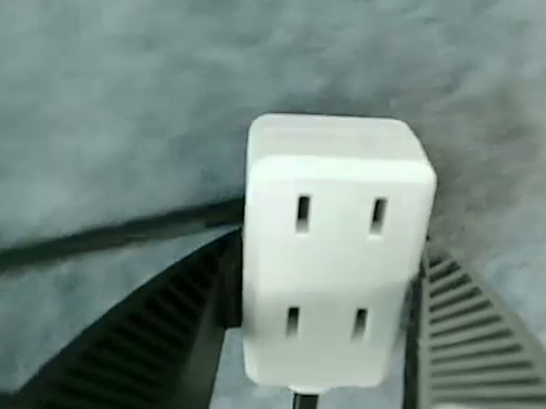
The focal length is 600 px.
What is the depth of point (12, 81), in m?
0.099
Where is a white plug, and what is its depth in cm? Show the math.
Location: (340, 188)
Endpoints: (244, 250), (417, 259)
Size in pixels = √((417 - 244)² + (259 - 250)²) = 173 px
Physical size ≈ 3.0 cm
Depth = focal length · physical size / size in pixels = 600 · 3.0 / 173 = 10.4 cm
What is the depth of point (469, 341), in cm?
9.1
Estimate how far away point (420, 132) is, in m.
0.112
